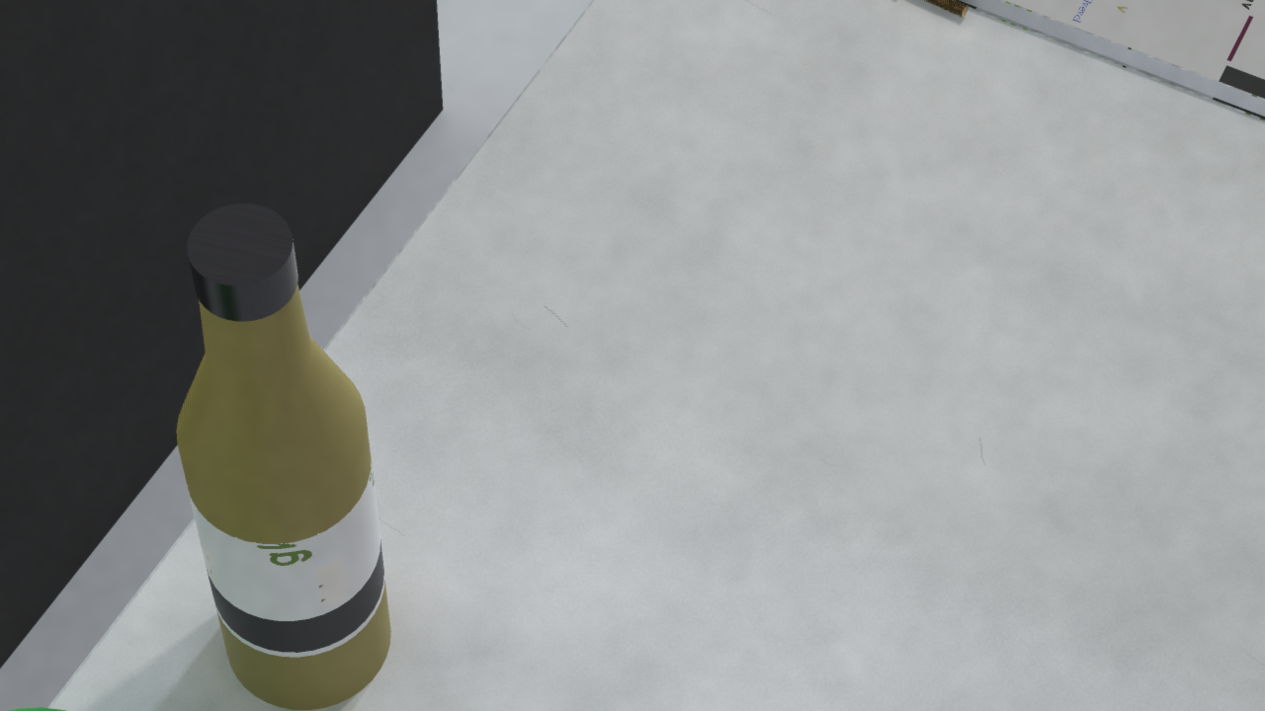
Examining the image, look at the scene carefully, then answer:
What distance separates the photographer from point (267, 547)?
0.750m

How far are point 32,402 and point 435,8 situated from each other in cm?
48.8

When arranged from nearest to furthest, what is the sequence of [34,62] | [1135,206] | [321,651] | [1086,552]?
[321,651]
[1086,552]
[1135,206]
[34,62]

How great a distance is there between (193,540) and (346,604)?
0.111 metres

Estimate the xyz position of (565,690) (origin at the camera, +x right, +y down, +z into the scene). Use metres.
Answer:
(-0.024, 0.121, 0.849)

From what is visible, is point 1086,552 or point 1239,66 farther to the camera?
point 1239,66

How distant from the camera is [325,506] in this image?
2.433ft

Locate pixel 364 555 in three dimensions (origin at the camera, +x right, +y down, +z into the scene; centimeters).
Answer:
(-9.0, 6.7, 78.5)

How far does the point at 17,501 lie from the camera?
151.2 cm

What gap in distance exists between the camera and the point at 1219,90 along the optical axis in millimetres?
1020

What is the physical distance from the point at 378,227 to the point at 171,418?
245mm

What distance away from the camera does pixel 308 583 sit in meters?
0.772

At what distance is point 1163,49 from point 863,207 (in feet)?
0.517

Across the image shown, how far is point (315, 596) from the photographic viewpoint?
2.560ft

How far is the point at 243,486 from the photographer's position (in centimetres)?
72.6

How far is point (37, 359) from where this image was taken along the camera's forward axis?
1.460 m

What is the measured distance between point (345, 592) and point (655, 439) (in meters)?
0.170

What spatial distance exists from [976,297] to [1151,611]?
15.5 cm

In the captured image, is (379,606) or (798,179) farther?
(798,179)

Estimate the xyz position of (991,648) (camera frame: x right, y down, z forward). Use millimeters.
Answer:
(132, 108, 864)

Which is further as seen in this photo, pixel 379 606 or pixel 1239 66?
pixel 1239 66

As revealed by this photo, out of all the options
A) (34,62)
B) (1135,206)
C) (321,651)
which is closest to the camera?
(321,651)

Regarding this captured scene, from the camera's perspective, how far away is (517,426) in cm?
91.6
